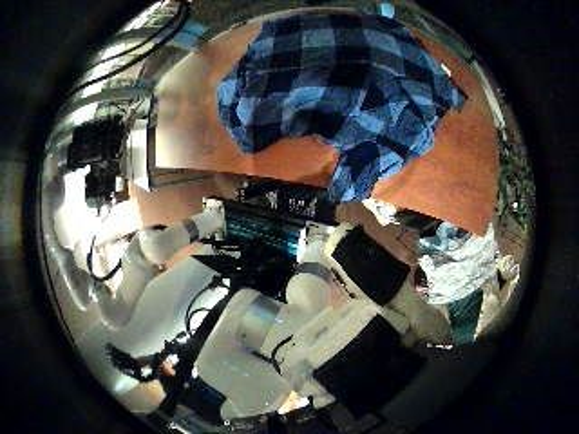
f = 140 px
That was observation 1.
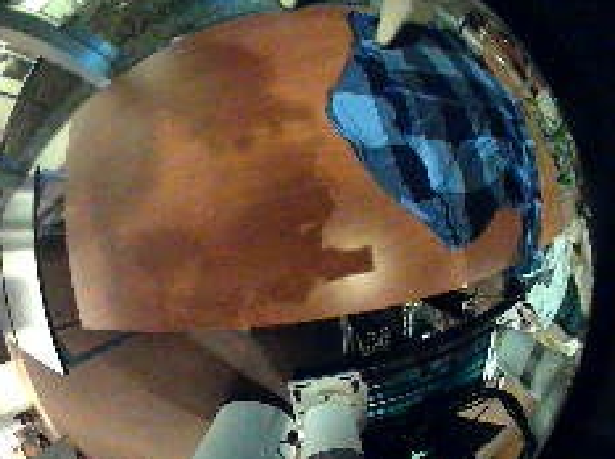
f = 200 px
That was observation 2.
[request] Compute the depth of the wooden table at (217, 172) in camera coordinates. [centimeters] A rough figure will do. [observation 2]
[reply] 26 centimeters
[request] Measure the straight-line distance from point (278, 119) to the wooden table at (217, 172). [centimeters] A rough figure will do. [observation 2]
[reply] 12 centimeters
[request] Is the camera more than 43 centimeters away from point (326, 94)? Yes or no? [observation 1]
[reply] no
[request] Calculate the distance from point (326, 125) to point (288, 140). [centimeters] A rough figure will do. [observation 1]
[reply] 10 centimeters
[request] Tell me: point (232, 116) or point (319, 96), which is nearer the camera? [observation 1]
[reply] point (319, 96)
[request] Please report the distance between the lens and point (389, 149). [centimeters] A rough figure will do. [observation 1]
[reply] 22 centimeters
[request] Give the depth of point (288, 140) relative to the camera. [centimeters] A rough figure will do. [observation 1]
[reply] 30 centimeters
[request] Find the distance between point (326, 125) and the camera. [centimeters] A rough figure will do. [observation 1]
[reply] 25 centimeters
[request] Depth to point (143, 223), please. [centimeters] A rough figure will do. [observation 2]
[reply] 25 centimeters
